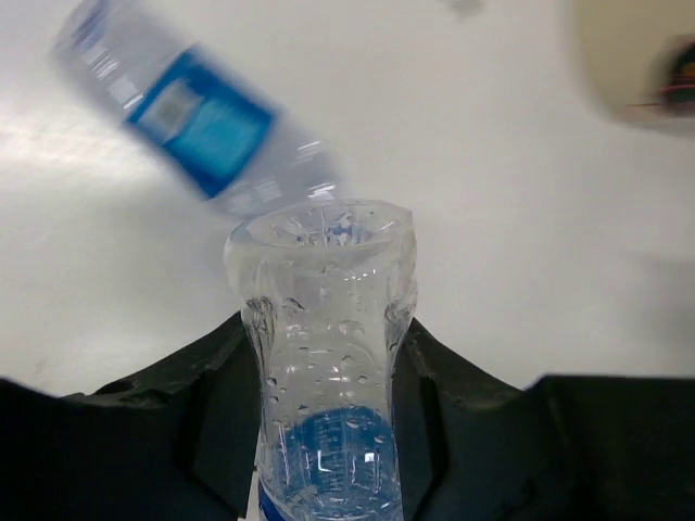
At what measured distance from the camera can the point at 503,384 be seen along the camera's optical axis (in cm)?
7.8

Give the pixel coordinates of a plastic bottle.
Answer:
[321, 271]

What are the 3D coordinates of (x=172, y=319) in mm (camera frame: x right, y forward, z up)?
(-118, 285, -37)

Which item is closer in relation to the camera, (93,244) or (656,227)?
(93,244)

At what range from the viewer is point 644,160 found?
440 mm

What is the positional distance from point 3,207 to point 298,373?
0.726ft

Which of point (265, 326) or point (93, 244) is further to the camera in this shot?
point (93, 244)

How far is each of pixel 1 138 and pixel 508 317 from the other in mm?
402

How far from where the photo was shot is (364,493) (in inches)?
4.82

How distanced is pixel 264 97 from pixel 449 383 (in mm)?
256

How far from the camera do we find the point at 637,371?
1.634 ft

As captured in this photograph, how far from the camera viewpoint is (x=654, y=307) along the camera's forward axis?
1.604 feet

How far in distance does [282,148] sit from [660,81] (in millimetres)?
323

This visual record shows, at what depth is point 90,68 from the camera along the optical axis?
0.195m

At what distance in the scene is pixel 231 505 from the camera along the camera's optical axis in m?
0.096

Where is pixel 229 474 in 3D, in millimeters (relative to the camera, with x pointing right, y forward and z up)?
(-26, 94, -47)

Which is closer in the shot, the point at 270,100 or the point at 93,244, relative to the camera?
the point at 93,244

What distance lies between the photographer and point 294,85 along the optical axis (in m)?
0.290
